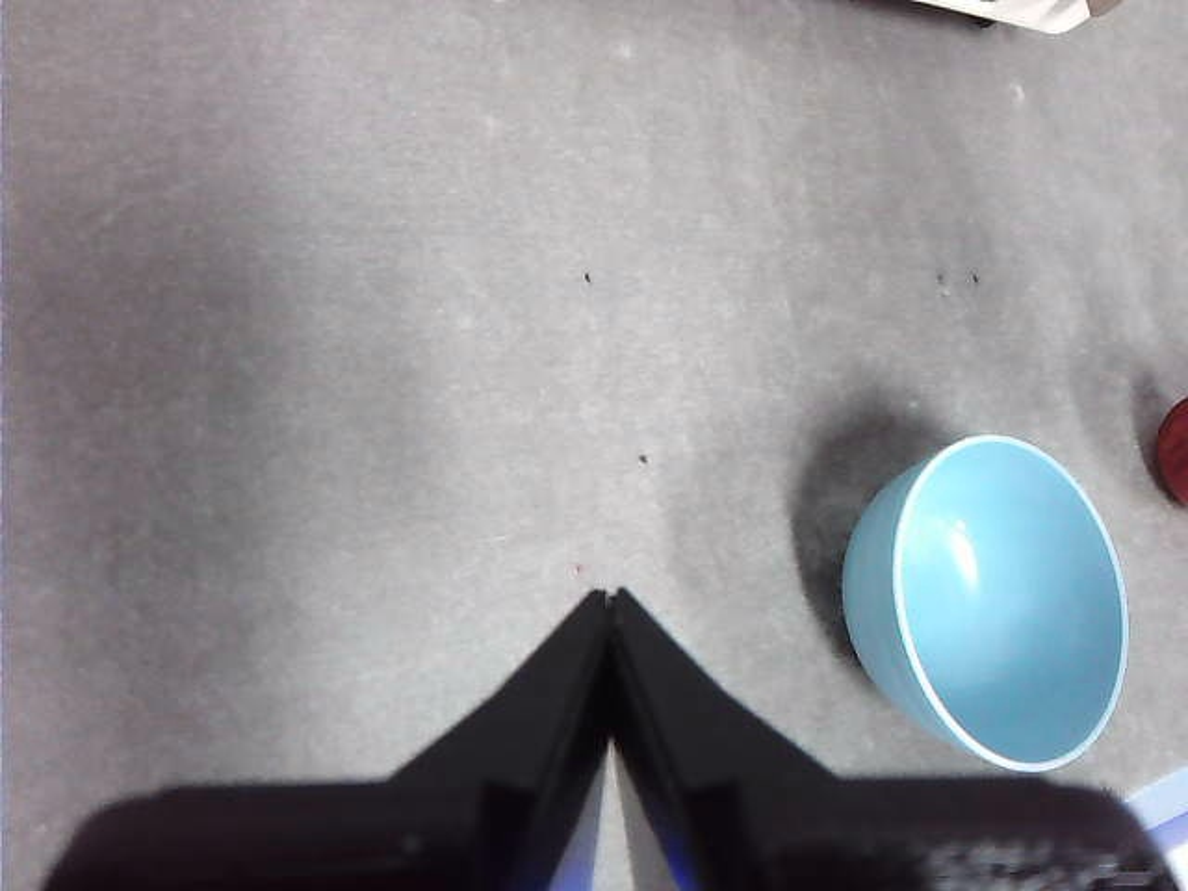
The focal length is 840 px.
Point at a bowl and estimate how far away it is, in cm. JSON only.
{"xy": [984, 594], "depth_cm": 37.1}
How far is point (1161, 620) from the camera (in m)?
0.434
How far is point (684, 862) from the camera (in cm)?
7.3
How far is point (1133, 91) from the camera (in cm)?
52.6
